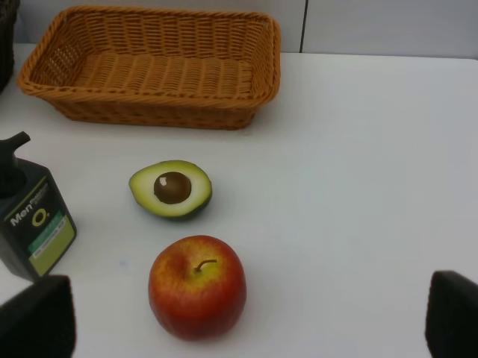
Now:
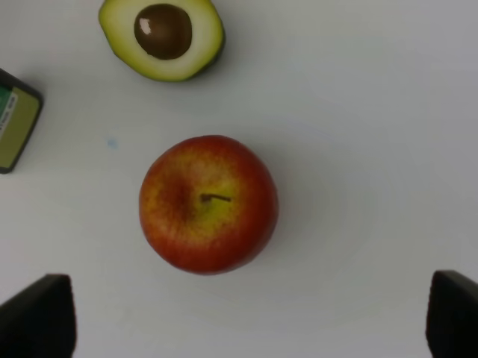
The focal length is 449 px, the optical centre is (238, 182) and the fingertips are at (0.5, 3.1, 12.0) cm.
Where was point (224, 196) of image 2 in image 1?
[212, 259]
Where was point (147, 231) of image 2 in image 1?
[155, 289]
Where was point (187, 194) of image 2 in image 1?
[186, 265]
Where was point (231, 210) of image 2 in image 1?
[215, 272]
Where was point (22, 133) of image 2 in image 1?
[58, 251]
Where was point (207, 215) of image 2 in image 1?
[198, 277]
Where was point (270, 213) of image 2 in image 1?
[242, 285]
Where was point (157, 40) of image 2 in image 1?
[169, 191]
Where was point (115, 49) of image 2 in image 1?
[138, 200]
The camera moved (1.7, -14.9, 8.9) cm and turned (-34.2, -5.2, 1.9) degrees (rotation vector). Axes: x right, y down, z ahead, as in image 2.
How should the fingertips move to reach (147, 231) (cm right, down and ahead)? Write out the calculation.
In image 1: (155, 289)
Lens distortion: small
Corrected for the turn = (155, 289) rotated by (34.2, 5.2, -1.9) degrees = (194, 14)
Disparity in y = 14 - 231 = -217 px
Pixels from centre = 14 - 182 = -168 px
Depth = (focal length × move down - pixels from centre × move ahead) / disparity = (449 × (-14.9) - (-168) × 8.9) / (-217) = (-6690.1 - (-1495.2)) / (-217) = -5194.9 / (-217) = 23.9 cm
Right of the camera = (x - centre x) × depth / focal length = (147 - 238) × 23.9 / 449 = -4.8 cm
Down from the camera = (y - centre y) × depth / focal length = (231 - 182) × 23.9 / 449 = 2.6 cm
Offset = (right, down, depth) - fingertips = (-4.8, 2.6, 23.9) - (0.5, 3.1, 12.0) = (-5.3, -0.5, 11.9) cm
Would the fingertips close on that exact spot? no
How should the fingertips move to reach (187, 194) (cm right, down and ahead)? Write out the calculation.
In image 1: (186, 265)
Lens distortion: small
Corrected for the turn = (186, 265) rotated by (34.2, 5.2, -1.9) degrees = (224, -14)
Disparity in y = -14 - 194 = -208 px
Pixels from centre = -14 - 182 = -196 px
Depth = (focal length × move down - pixels from centre × move ahead) / disparity = (449 × (-14.9) - (-196) × 8.9) / (-208) = (-6690.1 - (-1744.4)) / (-208) = -4945.7 / (-208) = 23.8 cm
Right of the camera = (x - centre x) × depth / focal length = (187 - 238) × 23.8 / 449 = -2.7 cm
Down from the camera = (y - centre y) × depth / focal length = (194 - 182) × 23.8 / 449 = 0.6 cm
Offset = (right, down, depth) - fingertips = (-2.7, 0.6, 23.8) - (0.5, 3.1, 12.0) = (-3.2, -2.5, 11.8) cm
Would the fingertips close on that exact spot? no
